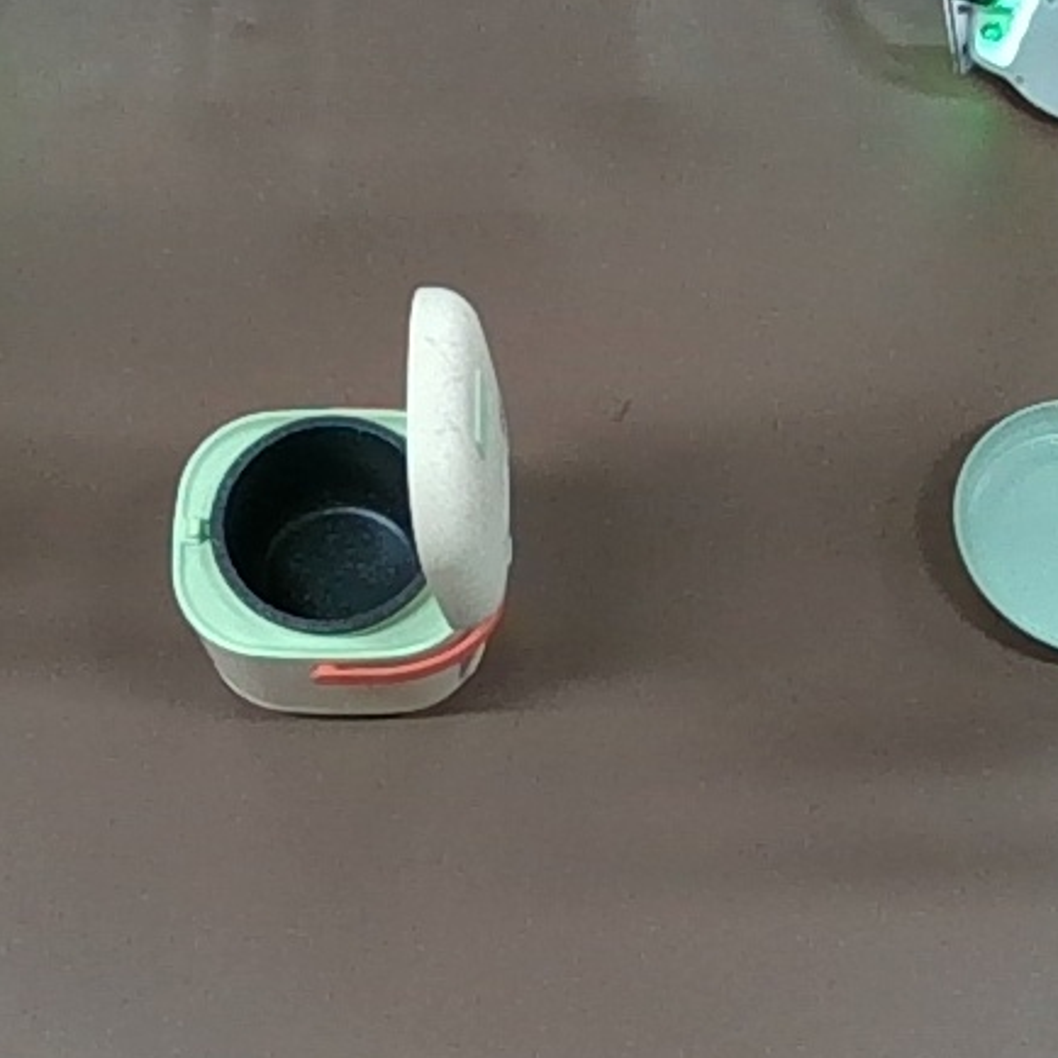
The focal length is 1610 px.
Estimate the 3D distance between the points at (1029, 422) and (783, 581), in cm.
21.6
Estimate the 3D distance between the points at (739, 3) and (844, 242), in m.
0.241
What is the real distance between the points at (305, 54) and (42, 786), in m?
0.630
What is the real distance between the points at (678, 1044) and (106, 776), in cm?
42.5
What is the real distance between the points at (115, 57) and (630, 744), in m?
0.714
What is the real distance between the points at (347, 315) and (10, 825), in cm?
45.5
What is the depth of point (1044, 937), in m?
1.055
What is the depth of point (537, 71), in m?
1.299
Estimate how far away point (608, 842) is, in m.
1.079
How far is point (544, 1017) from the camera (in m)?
1.043
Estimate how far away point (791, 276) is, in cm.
123.7
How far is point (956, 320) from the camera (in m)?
1.221
